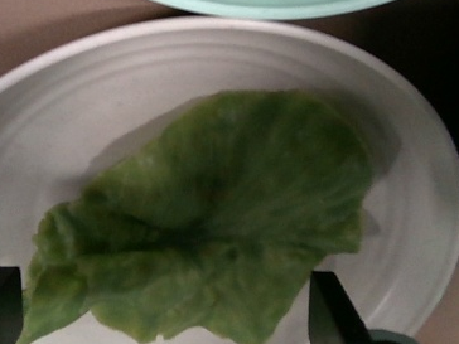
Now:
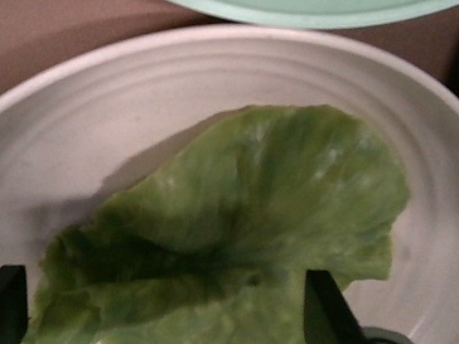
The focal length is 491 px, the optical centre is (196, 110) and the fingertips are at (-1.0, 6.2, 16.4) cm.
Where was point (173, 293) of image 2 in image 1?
[155, 264]
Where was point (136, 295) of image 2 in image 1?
[121, 265]
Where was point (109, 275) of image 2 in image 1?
[97, 247]
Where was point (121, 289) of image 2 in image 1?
[107, 259]
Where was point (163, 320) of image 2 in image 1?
[147, 289]
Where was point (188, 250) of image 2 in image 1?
[169, 224]
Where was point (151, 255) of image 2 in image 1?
[136, 229]
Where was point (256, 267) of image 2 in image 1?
[233, 241]
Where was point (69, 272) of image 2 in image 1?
[60, 246]
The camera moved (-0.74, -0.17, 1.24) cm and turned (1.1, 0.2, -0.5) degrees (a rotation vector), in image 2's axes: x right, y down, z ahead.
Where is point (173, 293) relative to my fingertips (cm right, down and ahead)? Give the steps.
Same point in image 1: (155, 264)
Lens distortion: small
Corrected for the turn = (155, 264) rotated by (-1.1, -0.2, 0.5) degrees = (152, 274)
Parallax in x = 152 - 173 = -21 px
Pixels from centre = 152 - 196 = -44 px
Depth = (focal length × move right - pixels from centre × move ahead) / parallax = (491 × (-0.74) - (-44) × 1.24) / (-21) = (-363.34 - (-54.56)) / (-21) = -308.78 / (-21) = 14.7 cm
Right of the camera = (x - centre x) × depth / focal length = (173 - 196) × 14.7 / 491 = -0.7 cm
Down from the camera = (y - centre y) × depth / focal length = (293 - 110) × 14.7 / 491 = 5.5 cm
From the fingertips = (right, down, depth) - fingertips = (-0.7, 5.5, 14.7) - (-1.0, 6.2, 16.4) = (0.3, -0.7, -1.7) cm
Would closing now pinch that exact spot? yes
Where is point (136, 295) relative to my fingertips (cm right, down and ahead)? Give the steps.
Same point in image 1: (121, 265)
Lens distortion: small
Corrected for the turn = (121, 265) rotated by (-1.1, -0.2, 0.5) degrees = (117, 275)
Parallax in y = 275 - 295 = -20 px
Pixels from centre = 275 - 110 = 165 px
Depth = (focal length × move down - pixels from centre × move ahead) / parallax = (491 × (-0.17) - 165 × 1.24) / (-20) = (-83.47 - 204.6) / (-20) = -288.07 / (-20) = 14.4 cm
Right of the camera = (x - centre x) × depth / focal length = (136 - 196) × 14.4 / 491 = -1.8 cm
Down from the camera = (y - centre y) × depth / focal length = (295 - 110) × 14.4 / 491 = 5.4 cm
From the fingertips = (right, down, depth) - fingertips = (-1.8, 5.4, 14.4) - (-1.0, 6.2, 16.4) = (-0.8, -0.8, -2.0) cm
Would closing now pinch that exact spot? yes
